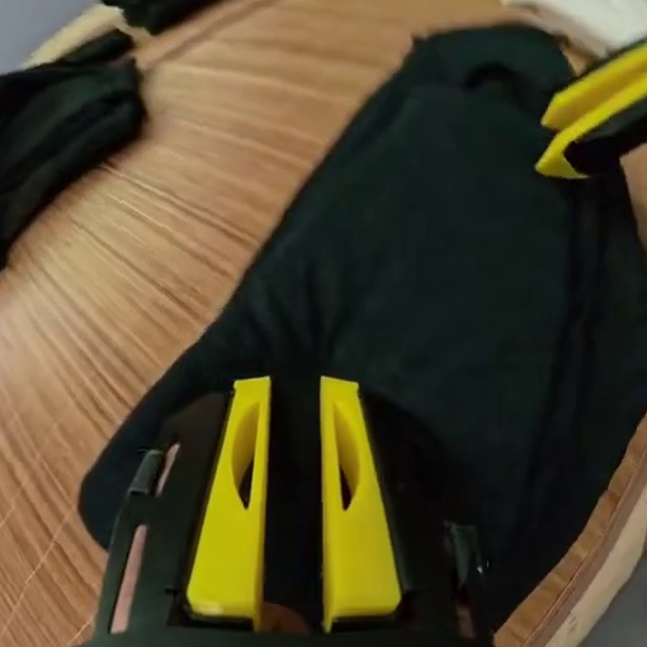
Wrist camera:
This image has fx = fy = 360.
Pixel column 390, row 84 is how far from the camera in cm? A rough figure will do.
37 centimetres

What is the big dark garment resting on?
It's lying on a wood-grain tabletop.

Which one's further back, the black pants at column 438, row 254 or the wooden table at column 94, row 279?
the wooden table

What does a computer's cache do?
It keeps recently or often used data in fast storage so it can be fetched more quickly.

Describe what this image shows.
A black and yellow two-jaw gripper is held over a dark piece of clothing on a wood-grain table, with another yellow-tipped gripper reaching in from the right.

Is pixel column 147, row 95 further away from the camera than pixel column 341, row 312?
yes

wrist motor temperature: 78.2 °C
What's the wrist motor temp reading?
78.2 °C

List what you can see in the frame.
Two grippers with yellow fingers, a large dark garment, more dark fabric at the upper left, some white material at the top right, and a wood-grain table.

